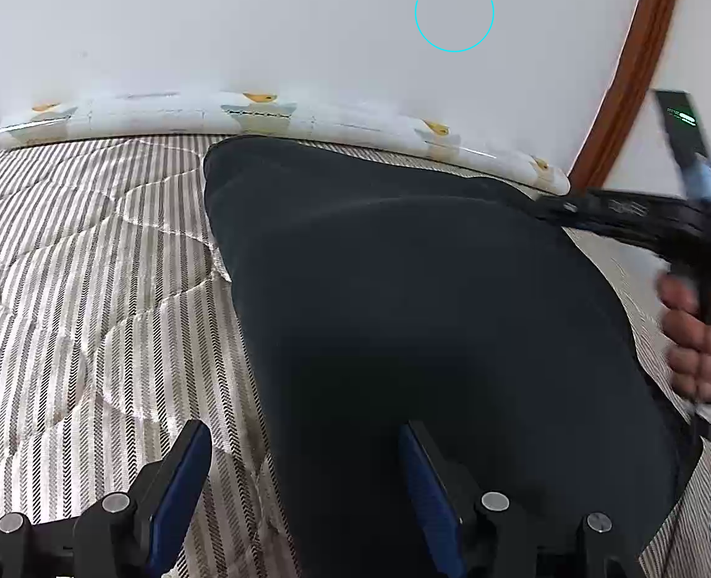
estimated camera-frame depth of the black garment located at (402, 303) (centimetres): 16
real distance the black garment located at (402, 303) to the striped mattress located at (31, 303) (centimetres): 21
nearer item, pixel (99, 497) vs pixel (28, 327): pixel (99, 497)
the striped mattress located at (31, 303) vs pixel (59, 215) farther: pixel (59, 215)
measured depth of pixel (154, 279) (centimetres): 21
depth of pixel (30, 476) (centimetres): 10
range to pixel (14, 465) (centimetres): 10
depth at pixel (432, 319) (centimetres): 16
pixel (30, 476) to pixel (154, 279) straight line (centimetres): 14
